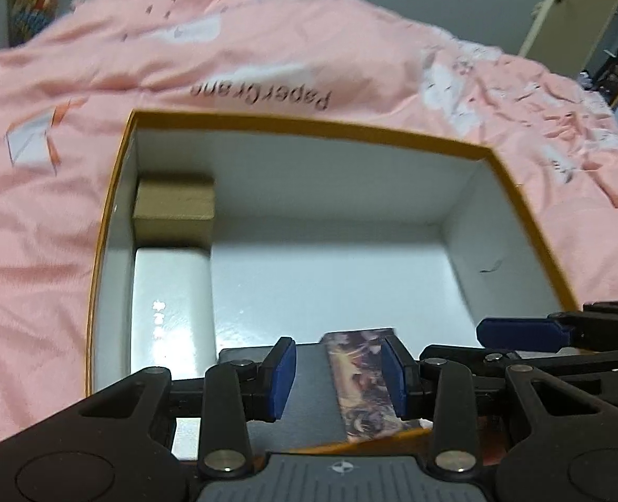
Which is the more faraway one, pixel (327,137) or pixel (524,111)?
Pixel (524,111)
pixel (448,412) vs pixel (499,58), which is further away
Pixel (499,58)
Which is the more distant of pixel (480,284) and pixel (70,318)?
Pixel (480,284)
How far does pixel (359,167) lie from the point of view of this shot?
Around 31.7 cm
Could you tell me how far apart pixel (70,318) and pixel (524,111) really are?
Around 90.1 cm
